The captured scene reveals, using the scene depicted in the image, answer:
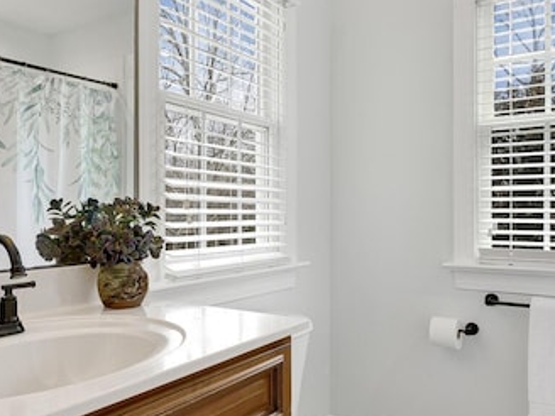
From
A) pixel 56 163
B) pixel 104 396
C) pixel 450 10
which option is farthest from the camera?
pixel 450 10

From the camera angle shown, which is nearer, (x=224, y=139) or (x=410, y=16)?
(x=224, y=139)

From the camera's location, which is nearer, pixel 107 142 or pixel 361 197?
pixel 107 142

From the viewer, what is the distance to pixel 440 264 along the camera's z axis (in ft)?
7.91

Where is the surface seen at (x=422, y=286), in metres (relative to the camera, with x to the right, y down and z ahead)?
(0.66, 0.36, 2.45)

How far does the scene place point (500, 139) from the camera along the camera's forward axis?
234 centimetres

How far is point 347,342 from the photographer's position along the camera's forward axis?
2636 millimetres

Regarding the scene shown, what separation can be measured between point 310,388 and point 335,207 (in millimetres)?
886

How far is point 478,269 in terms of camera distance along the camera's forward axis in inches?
90.8

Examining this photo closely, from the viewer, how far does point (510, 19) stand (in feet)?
7.64

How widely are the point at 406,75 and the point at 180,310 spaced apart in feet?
5.58

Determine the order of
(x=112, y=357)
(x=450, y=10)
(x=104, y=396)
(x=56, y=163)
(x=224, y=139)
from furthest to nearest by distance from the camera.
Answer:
(x=450, y=10) → (x=224, y=139) → (x=56, y=163) → (x=112, y=357) → (x=104, y=396)

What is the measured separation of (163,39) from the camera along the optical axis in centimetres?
173

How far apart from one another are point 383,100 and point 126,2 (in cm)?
139

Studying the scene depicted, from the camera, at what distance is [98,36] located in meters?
1.49

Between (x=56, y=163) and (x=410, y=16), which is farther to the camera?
(x=410, y=16)

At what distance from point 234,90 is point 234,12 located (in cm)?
30

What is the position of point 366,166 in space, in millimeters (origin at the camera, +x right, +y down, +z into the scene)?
(425, -199, 2606)

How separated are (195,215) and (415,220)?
111 centimetres

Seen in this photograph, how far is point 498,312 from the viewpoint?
2298 millimetres

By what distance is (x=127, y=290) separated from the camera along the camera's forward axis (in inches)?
52.9

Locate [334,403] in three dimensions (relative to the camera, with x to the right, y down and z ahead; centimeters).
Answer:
(28, 99, 266)

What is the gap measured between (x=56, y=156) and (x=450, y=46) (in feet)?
5.89
